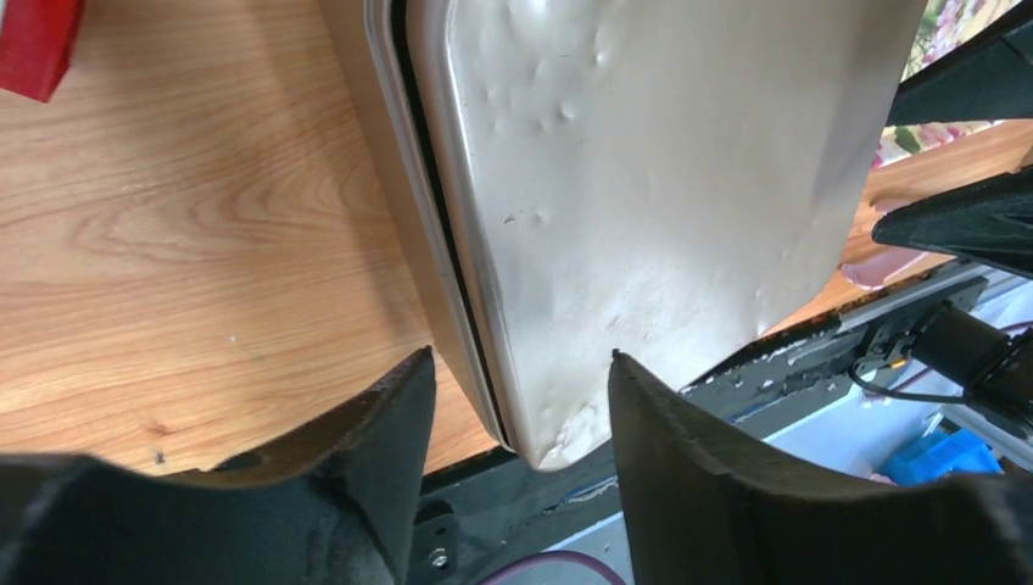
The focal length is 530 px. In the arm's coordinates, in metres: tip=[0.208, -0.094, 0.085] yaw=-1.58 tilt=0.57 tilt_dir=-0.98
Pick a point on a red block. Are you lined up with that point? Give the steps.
Red block: pixel (40, 29)
Going straight down, the gripper lands at: (516, 354)
Error right in the picture ≈ -0.085 m
Error up in the picture ≈ 0.082 m
Picture right, in the arm's axes = (cos(yaw), sin(yaw)) = (cos(-1.58), sin(-1.58)) = (-0.009, -1.000)
Picture up, in the arm's axes = (-sin(yaw), cos(yaw)) = (1.000, -0.009)
Move = error right × picture right + error up × picture up = -0.085 × (-0.009, -1.000) + 0.082 × (1.000, -0.009) = (0.083, 0.084) m
Goal = tip + move = (0.208, -0.094) + (0.083, 0.084) = (0.291, -0.010) m
Distance to move = √(0.083² + 0.084²) = 0.118 m
Lined up (within 0.02 m)? 0.118 ≥ 0.02, so no
